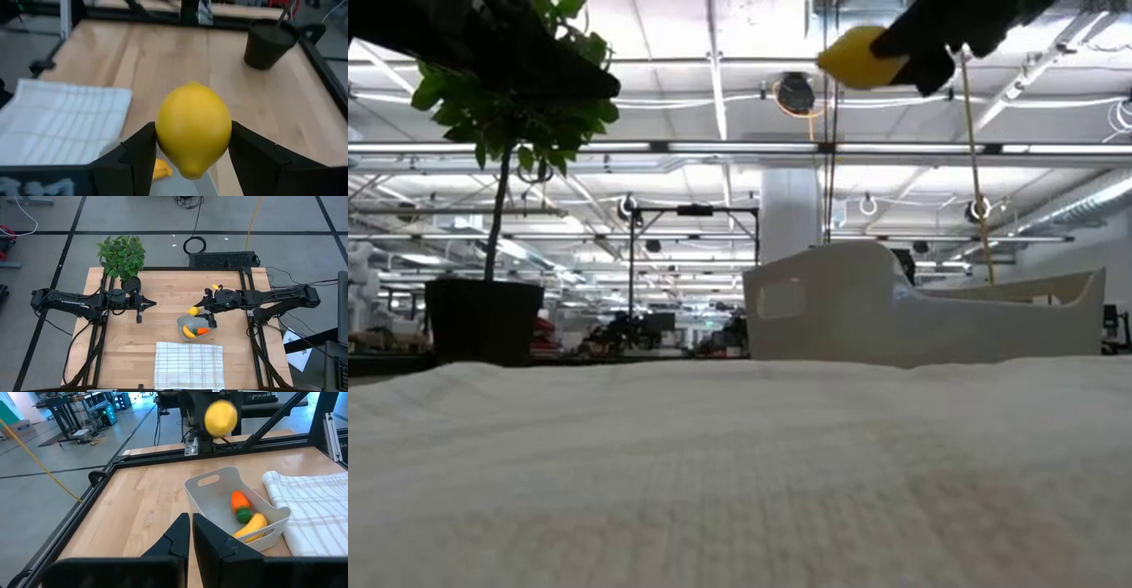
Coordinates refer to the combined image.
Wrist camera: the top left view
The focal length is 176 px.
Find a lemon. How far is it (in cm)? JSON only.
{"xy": [193, 129], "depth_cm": 8.0}
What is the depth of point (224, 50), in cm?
53.0
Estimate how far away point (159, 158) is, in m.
0.29
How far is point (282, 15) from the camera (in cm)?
40.2
